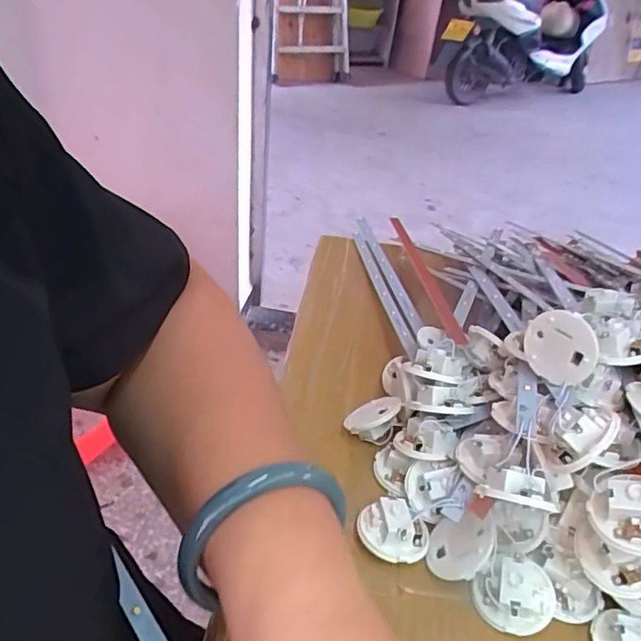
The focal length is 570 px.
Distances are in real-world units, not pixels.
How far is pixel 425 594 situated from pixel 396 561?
21mm

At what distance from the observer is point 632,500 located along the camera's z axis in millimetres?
246

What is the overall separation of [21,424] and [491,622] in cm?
23.0

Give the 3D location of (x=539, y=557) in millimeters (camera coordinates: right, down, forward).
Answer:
(113, 122, 290)

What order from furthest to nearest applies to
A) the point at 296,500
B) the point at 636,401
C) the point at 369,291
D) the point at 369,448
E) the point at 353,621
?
1. the point at 369,291
2. the point at 369,448
3. the point at 636,401
4. the point at 296,500
5. the point at 353,621

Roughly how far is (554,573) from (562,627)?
2.4 centimetres

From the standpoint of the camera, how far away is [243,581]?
0.619 feet

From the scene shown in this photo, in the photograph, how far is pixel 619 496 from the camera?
249 mm

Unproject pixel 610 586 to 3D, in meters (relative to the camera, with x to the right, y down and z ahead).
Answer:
(0.136, 0.124, 0.265)

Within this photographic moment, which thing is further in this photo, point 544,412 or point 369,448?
point 369,448

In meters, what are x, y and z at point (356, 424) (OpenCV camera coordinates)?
(0.022, 0.064, 0.351)

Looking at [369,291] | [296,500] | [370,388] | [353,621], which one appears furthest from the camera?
[369,291]

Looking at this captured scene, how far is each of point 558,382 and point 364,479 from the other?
12.4 cm

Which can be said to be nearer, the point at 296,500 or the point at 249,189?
the point at 296,500

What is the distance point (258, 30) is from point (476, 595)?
132.6 cm

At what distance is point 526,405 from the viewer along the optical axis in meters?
0.290

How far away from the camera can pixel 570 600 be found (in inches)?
11.04

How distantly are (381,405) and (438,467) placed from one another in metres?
0.059

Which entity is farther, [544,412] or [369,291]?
[369,291]

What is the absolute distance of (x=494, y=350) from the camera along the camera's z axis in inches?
13.82

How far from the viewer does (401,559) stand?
0.286 m

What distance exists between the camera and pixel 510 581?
0.270 metres

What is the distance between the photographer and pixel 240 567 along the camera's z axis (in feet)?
0.630
